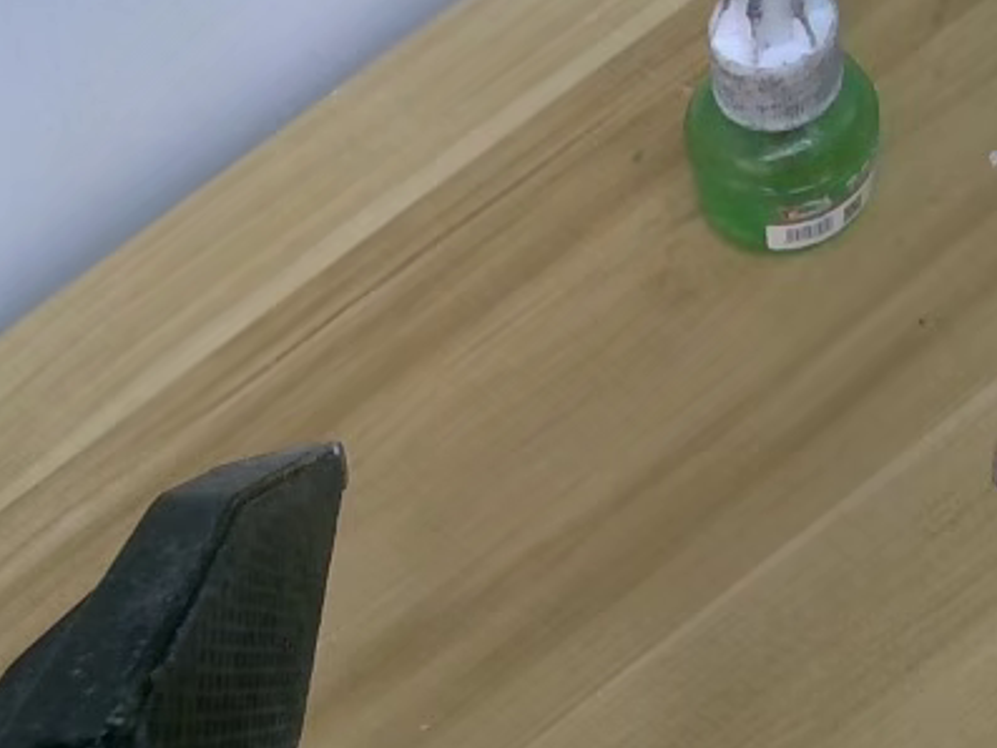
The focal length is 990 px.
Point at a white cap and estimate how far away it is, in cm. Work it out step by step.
Pixel: (774, 23)
Opposite edges: (711, 20), (837, 20)
Span in pixels = 837 - 711 = 126 px
Physical span: about 2.5 cm
Distance = focal length * physical span / span in pixels = 990 * 2.5 / 126 = 19.6 cm
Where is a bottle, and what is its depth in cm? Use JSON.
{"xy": [784, 109], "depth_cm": 20.5}
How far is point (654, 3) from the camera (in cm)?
29.9
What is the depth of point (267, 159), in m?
0.31
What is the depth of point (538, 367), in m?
0.26
